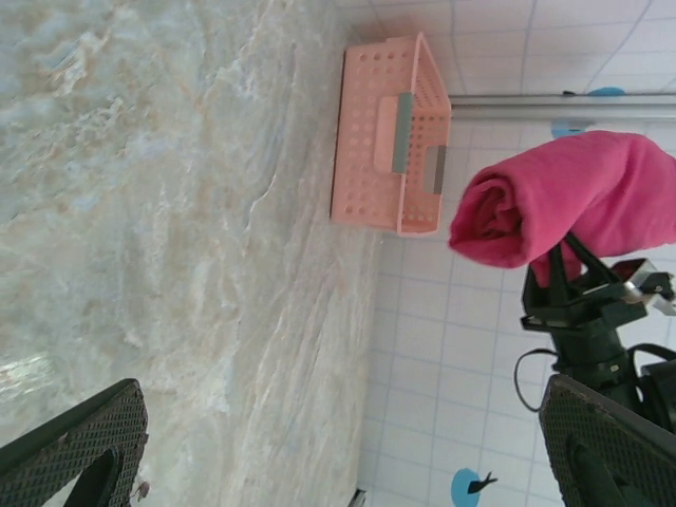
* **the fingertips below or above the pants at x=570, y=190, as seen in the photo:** below
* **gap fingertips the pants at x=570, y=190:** 31.4 cm
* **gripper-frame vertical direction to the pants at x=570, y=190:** down
